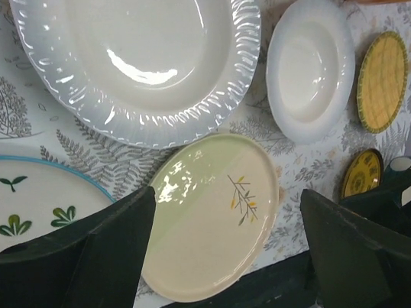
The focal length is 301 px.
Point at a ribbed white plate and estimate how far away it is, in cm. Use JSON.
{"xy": [136, 50], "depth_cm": 26.1}
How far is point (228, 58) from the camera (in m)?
0.298
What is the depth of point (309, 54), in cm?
40.6
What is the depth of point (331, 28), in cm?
39.1
